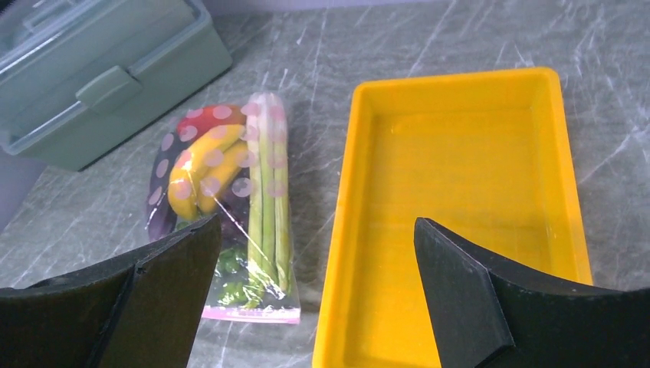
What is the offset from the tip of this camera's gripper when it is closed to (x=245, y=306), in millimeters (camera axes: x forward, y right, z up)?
(233, -93, -124)

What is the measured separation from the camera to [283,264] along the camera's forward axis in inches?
15.14

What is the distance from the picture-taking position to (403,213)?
0.430 meters

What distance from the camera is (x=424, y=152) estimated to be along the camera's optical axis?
458 mm

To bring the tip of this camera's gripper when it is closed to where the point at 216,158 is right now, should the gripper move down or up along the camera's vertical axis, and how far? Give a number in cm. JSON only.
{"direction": "up", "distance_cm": 5.0}

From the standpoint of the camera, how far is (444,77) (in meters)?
0.426

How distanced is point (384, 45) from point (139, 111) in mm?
470

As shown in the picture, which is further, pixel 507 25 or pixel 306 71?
pixel 306 71

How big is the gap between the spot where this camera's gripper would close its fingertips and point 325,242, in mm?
304

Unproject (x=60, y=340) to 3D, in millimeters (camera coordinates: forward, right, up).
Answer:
(62, -51, -30)

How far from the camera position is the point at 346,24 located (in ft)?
2.049

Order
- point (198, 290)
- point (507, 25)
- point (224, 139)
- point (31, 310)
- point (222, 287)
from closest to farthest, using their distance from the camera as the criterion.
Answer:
point (31, 310), point (198, 290), point (222, 287), point (224, 139), point (507, 25)

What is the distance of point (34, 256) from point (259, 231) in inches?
20.04

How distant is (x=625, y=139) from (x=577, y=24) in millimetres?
197

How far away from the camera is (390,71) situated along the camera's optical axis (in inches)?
21.36

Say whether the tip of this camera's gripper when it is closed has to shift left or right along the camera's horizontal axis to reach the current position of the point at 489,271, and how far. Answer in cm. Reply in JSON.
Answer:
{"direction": "right", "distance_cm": 4.6}

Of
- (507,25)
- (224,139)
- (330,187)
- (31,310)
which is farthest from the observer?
(507,25)

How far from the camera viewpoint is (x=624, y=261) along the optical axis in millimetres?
340

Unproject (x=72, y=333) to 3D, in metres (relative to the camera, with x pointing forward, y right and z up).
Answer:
(0.064, -0.050, -0.029)

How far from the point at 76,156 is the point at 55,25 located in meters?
0.242

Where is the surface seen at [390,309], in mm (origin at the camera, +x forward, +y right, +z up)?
(384, 69, -147)

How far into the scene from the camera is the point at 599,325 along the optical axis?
50mm

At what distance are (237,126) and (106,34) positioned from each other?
0.280m

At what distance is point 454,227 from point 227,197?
282mm

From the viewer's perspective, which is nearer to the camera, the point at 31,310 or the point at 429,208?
the point at 31,310

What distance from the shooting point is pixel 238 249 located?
1.352 feet
